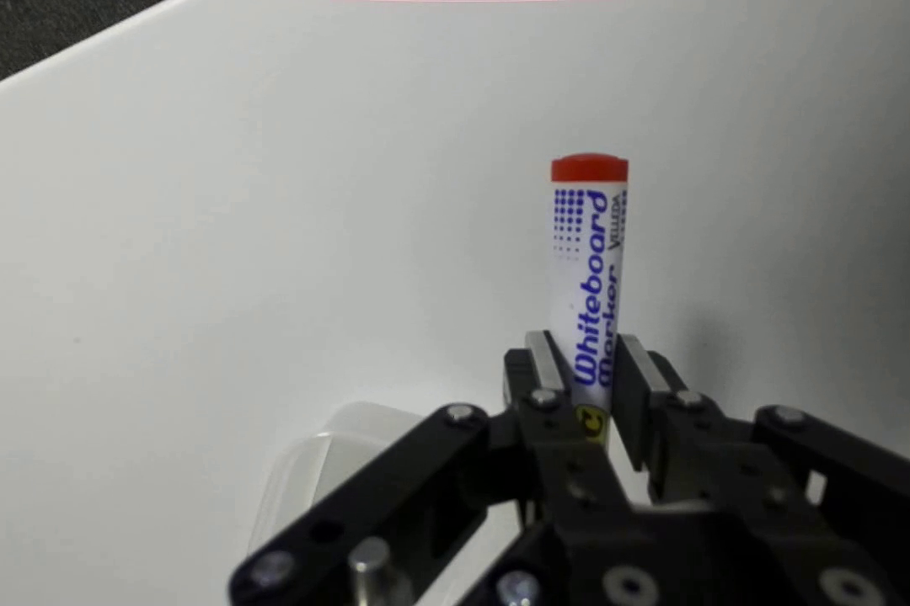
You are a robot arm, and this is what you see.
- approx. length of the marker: 0.06 m
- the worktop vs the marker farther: the worktop
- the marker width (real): 0.02 m
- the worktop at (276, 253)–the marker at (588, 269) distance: 0.16 m
